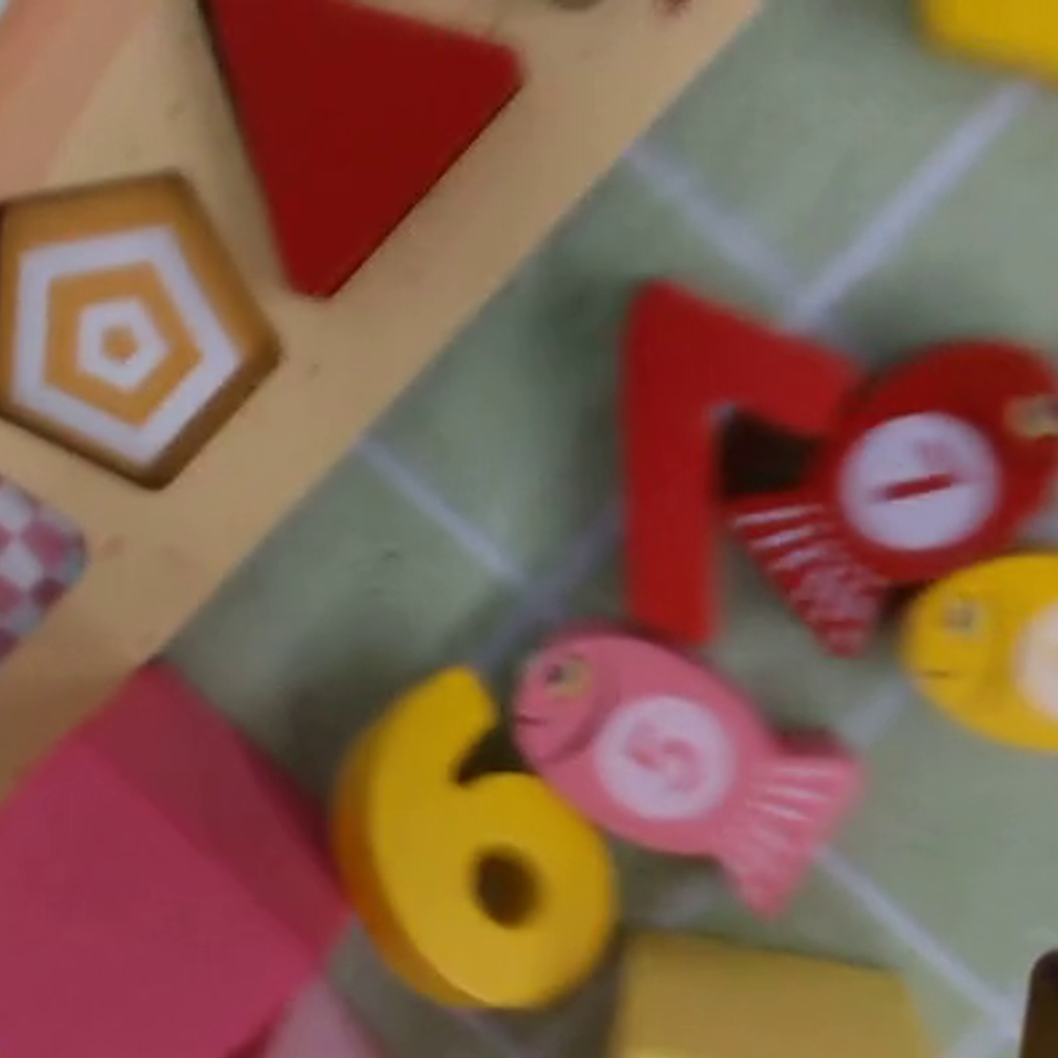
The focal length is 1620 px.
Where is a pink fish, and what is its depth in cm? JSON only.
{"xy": [633, 729], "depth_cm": 18.4}
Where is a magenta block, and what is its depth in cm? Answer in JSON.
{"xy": [143, 903], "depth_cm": 17.4}
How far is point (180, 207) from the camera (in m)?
0.189
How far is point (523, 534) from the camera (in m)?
0.197
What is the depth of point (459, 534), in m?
0.198
